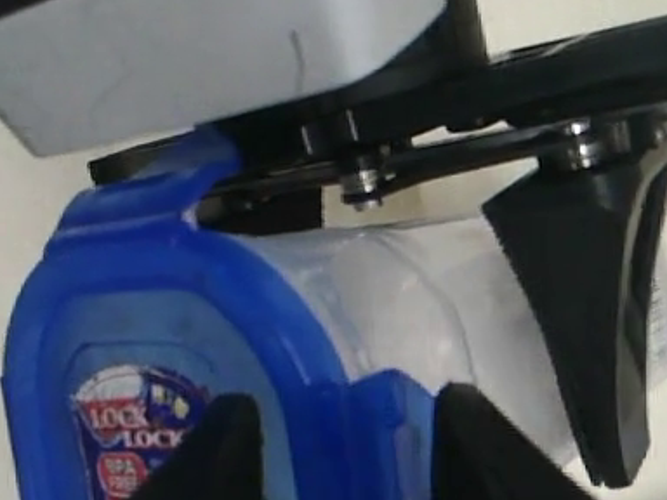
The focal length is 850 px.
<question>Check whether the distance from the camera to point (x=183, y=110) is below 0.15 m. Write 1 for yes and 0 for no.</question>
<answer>1</answer>
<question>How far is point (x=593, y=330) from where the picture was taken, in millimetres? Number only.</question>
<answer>148</answer>
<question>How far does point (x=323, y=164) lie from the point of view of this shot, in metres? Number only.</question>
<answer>0.148</answer>
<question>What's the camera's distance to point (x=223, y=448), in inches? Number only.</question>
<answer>3.8</answer>
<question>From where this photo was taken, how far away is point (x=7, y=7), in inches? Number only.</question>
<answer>4.3</answer>
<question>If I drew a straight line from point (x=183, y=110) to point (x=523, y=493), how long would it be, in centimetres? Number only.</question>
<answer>6.5</answer>
